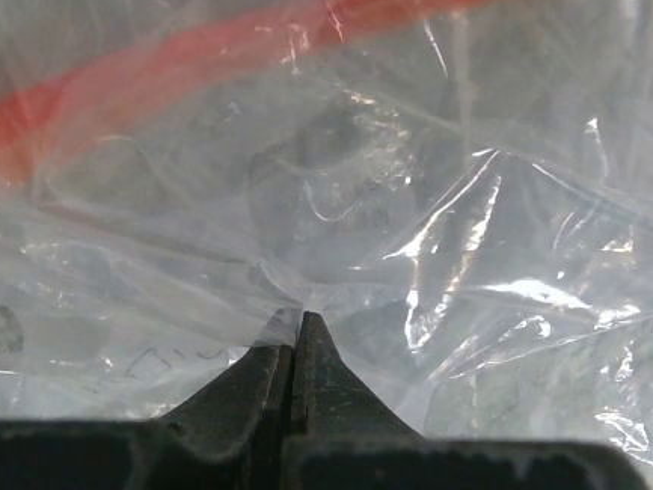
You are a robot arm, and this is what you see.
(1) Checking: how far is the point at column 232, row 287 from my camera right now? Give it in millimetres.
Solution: Maybe 160 millimetres.
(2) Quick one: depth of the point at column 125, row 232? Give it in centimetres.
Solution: Around 14.2 centimetres.
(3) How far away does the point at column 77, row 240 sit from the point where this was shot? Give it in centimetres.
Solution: Looks like 13.9 centimetres.
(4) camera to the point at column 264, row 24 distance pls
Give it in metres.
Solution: About 0.128 metres.
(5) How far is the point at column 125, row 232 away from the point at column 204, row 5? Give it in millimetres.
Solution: Roughly 56 millimetres.
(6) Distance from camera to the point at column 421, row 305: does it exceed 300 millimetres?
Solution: No
